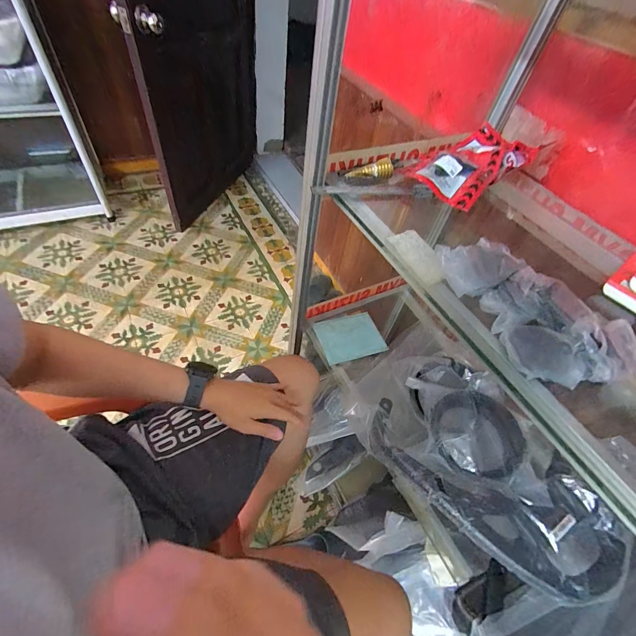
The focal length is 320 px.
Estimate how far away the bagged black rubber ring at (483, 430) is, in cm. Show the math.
Edges: (433, 436), (524, 436)
Real size ≈ 16.5 cm
Size in the image = 524 - 433 = 91 px
Distance from the camera = focal length · real size / size in the image = 320 · 16.5 / 91 = 58.0 cm
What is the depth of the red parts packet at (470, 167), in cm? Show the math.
Edges: (402, 172), (539, 149)
Real size ≈ 22.7 cm
Size in the image = √((539 - 402)² + (172 - 149)²) = 139 px
Distance from the camera = focal length · real size / size in the image = 320 · 22.7 / 139 = 52.3 cm
